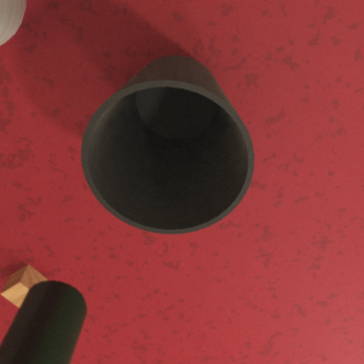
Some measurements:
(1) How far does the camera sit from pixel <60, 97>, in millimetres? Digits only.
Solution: 295
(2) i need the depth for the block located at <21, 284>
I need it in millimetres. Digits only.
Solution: 349
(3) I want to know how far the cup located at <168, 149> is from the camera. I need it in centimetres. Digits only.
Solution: 29.1
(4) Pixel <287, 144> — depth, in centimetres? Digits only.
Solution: 30.5
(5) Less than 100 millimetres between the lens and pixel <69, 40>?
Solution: no
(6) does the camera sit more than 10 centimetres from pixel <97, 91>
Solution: yes
